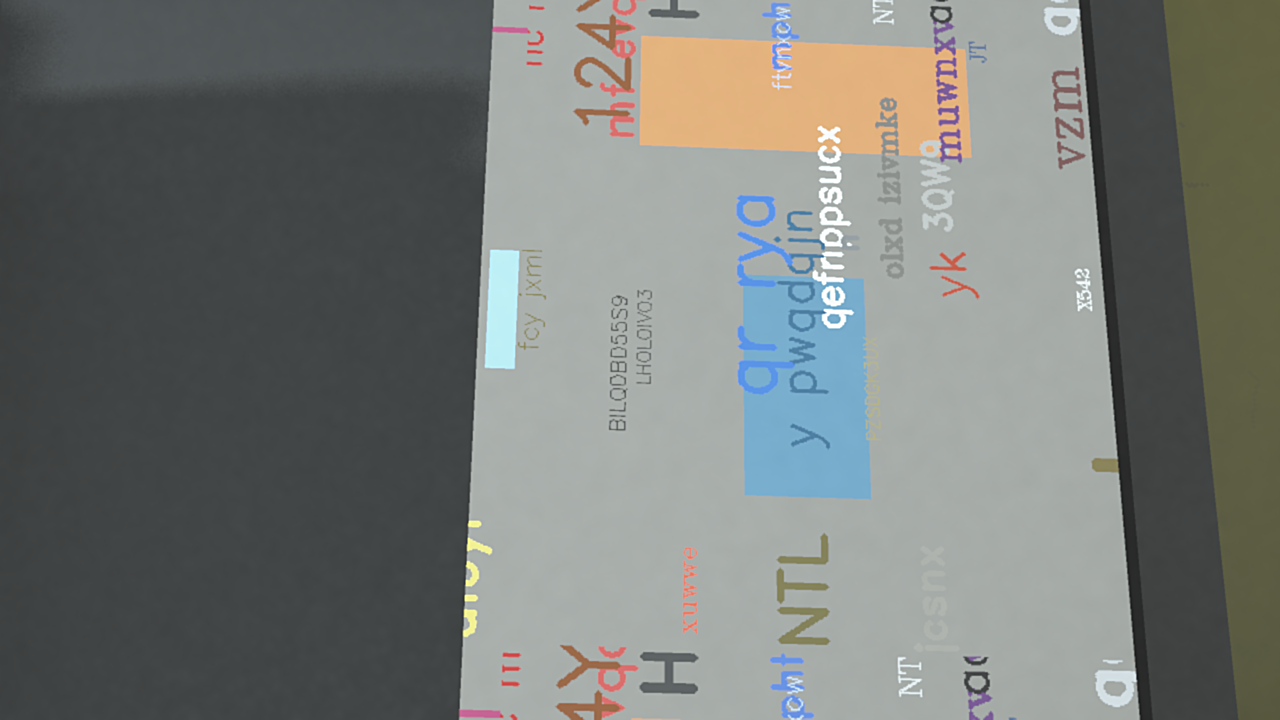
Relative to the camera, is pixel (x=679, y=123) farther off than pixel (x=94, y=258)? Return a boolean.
false
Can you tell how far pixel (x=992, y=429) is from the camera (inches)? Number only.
7.7
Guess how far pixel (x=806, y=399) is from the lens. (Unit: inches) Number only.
7.7
